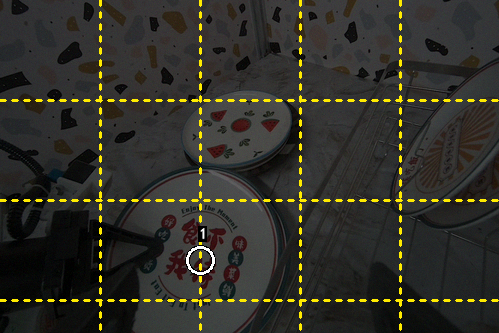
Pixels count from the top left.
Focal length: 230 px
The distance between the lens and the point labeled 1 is 29 centimeters.
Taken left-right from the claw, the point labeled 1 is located 6 centimeters left.
